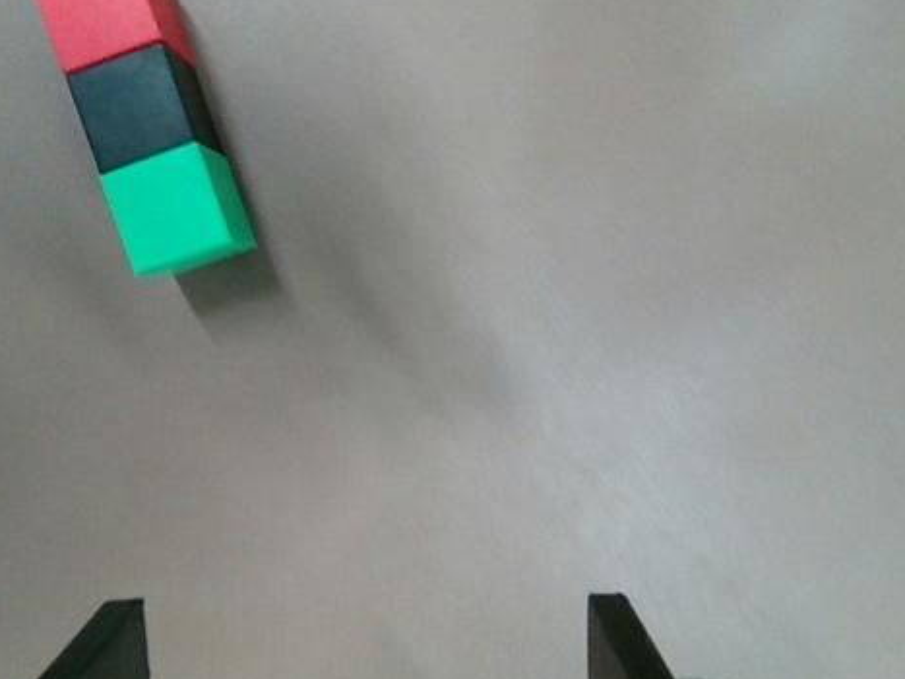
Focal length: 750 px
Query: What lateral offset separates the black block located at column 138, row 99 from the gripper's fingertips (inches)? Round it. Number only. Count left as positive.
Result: +3
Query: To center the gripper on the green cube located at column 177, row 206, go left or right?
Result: left
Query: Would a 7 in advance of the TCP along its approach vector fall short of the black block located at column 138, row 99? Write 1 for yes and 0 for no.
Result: 0
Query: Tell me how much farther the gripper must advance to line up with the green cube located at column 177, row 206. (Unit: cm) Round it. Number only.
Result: 9
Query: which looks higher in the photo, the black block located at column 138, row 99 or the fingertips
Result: the black block located at column 138, row 99
